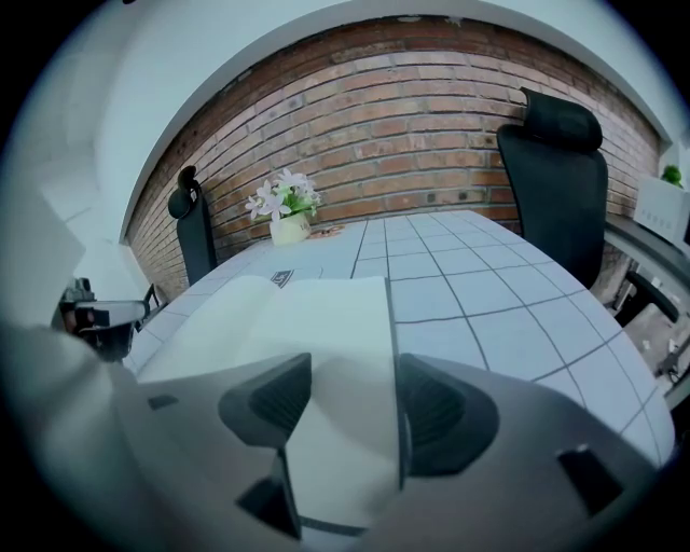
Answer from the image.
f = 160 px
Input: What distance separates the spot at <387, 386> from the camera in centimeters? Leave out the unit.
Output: 9.4
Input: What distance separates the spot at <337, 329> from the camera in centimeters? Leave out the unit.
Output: 14.4
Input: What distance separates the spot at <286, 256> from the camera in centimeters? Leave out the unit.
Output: 36.9
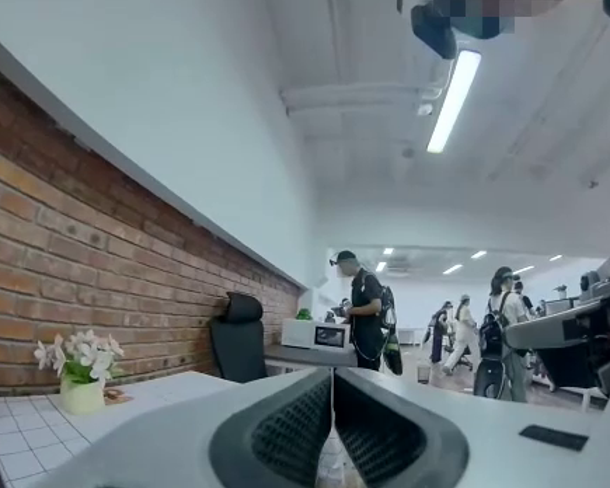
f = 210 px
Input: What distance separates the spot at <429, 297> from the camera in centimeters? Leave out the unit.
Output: 412.3
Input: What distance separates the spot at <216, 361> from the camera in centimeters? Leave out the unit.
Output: 93.3
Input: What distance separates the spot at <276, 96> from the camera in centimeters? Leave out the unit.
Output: 161.3
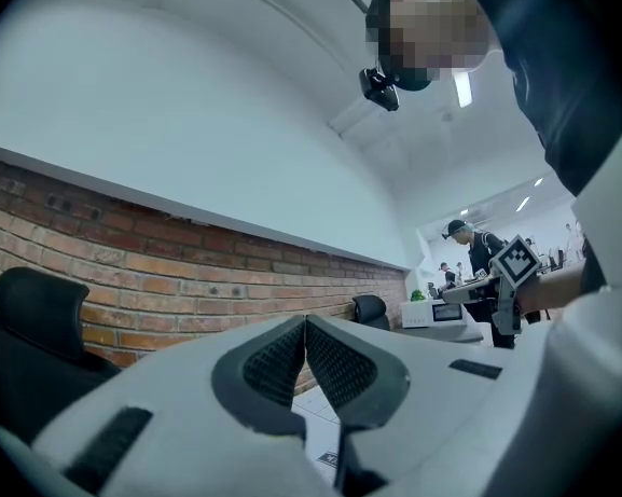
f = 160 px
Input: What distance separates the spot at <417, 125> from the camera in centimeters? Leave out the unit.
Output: 167.7
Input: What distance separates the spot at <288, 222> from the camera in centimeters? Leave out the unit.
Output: 66.5
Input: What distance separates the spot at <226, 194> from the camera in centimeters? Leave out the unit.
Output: 48.4
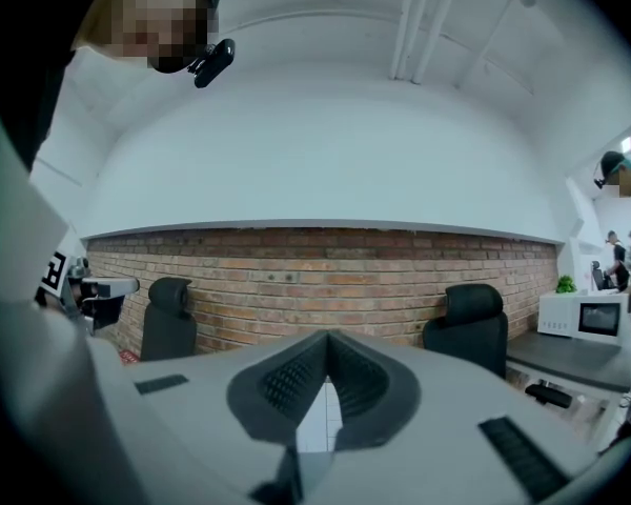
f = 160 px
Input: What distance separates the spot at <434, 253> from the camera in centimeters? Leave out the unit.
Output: 68.6
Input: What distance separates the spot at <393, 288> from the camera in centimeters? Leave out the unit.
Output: 67.2
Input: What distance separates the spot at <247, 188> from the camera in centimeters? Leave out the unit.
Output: 66.6
